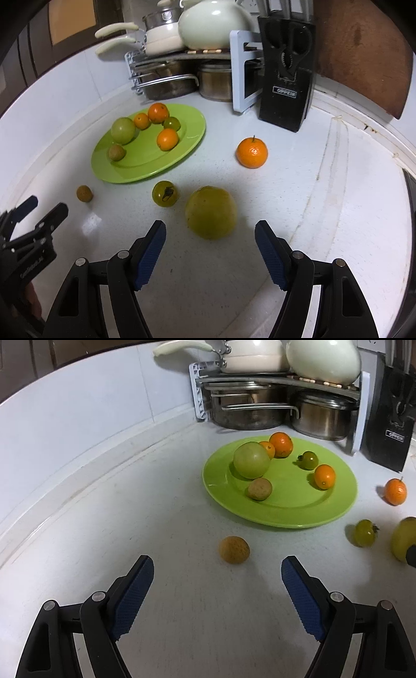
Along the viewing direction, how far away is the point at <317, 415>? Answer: 32.1 centimeters
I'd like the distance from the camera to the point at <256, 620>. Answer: 13.5 centimeters
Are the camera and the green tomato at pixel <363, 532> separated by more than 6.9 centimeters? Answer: yes
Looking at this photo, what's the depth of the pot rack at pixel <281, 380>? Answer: 28.6 centimeters
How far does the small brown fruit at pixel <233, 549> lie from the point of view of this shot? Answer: 16.7 centimeters
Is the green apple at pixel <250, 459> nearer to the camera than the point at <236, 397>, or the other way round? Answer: the green apple at pixel <250, 459>
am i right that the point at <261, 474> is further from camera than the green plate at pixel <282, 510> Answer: yes
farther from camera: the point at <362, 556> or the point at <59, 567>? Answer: the point at <59, 567>
